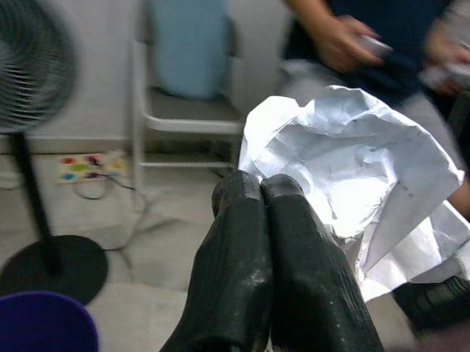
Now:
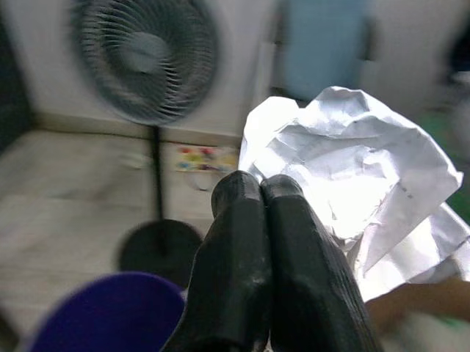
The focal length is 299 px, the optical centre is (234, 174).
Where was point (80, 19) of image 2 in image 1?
out of view
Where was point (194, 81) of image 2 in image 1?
[49, 83]
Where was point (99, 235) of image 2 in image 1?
out of view
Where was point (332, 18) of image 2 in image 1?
[195, 19]
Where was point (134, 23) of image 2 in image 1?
out of view
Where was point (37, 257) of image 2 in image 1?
out of view
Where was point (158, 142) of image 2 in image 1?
[25, 152]
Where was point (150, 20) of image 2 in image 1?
out of view
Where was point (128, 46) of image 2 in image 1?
out of view
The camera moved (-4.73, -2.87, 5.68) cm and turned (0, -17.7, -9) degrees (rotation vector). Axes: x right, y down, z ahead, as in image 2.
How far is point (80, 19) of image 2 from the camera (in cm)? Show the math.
Same point in image 1: out of view, so can't triangulate
Estimated depth ≈ 44.1 cm
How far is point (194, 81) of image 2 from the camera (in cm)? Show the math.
Same point in image 1: (49, 83)
Lens distortion: small
Corrected for the turn = (49, 83) rotated by (0, 17.7, 9) degrees = (173, 76)
Disparity in x = 173 - 194 = -21 px
Pixels from centre = 173 - 234 = -61 px
Depth = (focal length × move right - pixels from centre × move ahead) / disparity = (299 × (-4.73) - (-61) × 5.68) / (-21) = (-1414.27 - (-346.48)) / (-21) = -1067.79 / (-21) = 50.8 cm
